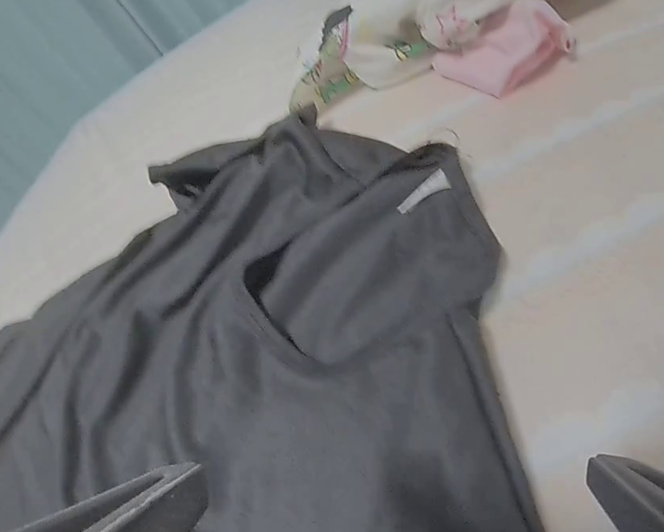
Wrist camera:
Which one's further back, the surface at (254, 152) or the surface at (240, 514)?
the surface at (254, 152)
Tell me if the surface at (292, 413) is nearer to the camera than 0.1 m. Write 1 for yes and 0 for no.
0
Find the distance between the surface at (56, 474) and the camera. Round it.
0.26 m
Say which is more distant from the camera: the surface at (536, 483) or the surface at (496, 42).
the surface at (496, 42)
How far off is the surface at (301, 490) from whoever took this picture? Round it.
0.17 m
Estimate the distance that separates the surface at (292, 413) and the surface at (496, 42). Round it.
0.28 m
